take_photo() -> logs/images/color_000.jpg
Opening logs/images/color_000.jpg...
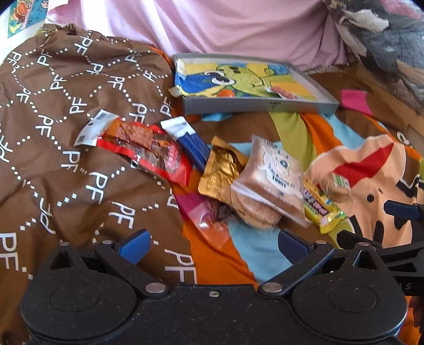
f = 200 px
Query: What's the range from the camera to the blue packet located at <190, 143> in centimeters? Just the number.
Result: 27.5
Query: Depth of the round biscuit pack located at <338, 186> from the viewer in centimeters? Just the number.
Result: 26.5
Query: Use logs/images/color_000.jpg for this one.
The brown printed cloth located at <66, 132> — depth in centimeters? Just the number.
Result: 20.8
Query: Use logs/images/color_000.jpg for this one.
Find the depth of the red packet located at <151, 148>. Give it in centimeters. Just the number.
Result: 24.8
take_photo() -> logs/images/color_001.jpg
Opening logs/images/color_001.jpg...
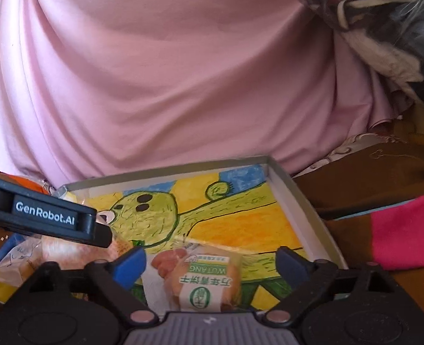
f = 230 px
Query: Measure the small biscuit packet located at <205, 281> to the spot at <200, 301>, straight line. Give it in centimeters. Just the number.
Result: 1.4
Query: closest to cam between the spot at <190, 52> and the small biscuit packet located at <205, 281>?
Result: small biscuit packet located at <205, 281>
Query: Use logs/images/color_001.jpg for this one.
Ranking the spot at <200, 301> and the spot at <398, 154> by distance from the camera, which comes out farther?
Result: spot at <398, 154>
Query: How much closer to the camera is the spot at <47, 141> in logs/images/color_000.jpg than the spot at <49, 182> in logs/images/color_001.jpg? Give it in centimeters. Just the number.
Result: 15.8
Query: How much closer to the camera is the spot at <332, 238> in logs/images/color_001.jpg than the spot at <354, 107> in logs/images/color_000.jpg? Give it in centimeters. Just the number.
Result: 21.5
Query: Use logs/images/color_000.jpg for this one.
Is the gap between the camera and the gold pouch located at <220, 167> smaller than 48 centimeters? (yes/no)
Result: Yes
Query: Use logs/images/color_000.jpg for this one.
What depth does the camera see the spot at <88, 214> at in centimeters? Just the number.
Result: 17.2
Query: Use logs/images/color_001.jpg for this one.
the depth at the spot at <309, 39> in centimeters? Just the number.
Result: 35.5
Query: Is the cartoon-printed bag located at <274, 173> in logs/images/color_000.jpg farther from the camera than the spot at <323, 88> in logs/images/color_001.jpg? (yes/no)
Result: No
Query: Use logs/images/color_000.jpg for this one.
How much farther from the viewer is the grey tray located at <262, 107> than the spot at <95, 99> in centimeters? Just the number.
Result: 10.0
